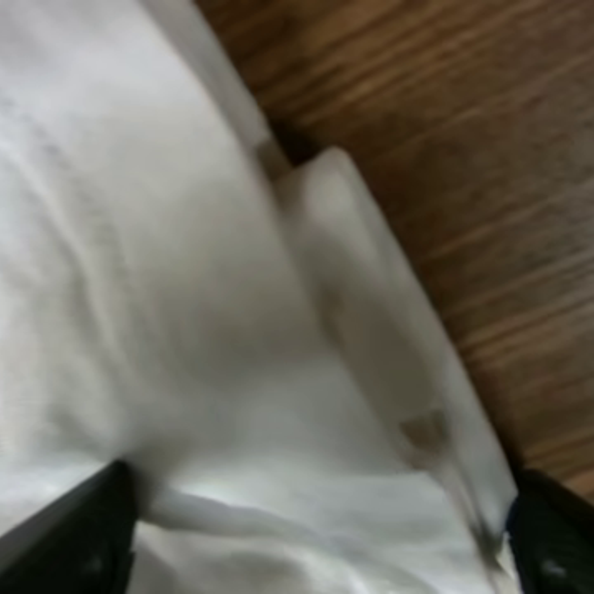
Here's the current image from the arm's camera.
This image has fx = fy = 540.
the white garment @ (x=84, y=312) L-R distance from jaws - left: 37 millimeters
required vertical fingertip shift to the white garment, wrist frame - up: 35 millimeters
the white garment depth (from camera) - 80 millimeters
